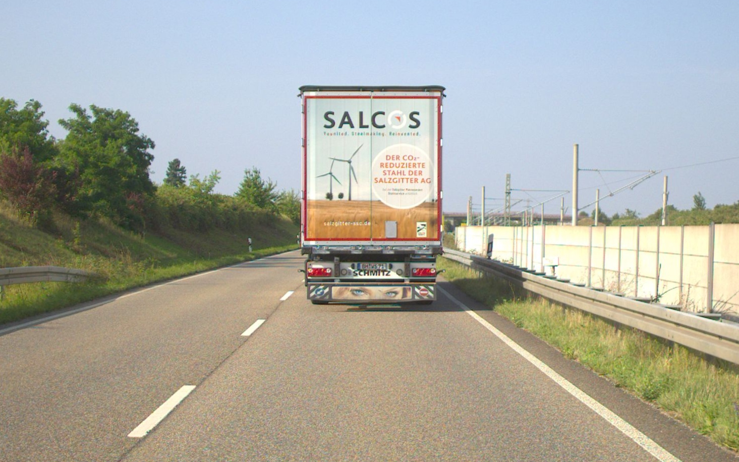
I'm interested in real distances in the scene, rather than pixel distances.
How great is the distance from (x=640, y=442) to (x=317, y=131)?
732 inches

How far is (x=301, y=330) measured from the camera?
86.6ft

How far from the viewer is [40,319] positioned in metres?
28.5

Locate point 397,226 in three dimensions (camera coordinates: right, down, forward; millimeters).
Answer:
(487, -86, 30494)

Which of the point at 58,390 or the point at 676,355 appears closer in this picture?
the point at 58,390

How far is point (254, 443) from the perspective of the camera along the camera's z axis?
1224 cm

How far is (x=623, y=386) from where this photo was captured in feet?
55.2

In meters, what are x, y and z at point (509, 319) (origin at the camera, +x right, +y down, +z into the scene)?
(2.32, 1.46, 28.73)

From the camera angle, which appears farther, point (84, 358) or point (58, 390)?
point (84, 358)

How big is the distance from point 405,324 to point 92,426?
1440cm

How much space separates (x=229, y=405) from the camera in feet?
49.1

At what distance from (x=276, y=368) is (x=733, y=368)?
518 centimetres

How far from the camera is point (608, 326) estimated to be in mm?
22592

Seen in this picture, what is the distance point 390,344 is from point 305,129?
8177mm

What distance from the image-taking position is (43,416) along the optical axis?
14.2m

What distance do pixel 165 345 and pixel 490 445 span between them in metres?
10.9

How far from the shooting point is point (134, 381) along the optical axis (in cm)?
1732

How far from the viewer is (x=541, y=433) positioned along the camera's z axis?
1288 centimetres

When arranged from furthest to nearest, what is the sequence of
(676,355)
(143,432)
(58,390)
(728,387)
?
(676,355), (58,390), (728,387), (143,432)

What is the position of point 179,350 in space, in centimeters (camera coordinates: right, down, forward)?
(-235, 148, 2150)

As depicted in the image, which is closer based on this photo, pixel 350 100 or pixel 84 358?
pixel 84 358

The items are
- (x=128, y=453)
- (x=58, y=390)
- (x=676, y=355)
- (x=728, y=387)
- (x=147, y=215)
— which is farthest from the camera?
(x=147, y=215)

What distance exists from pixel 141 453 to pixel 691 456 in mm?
3726
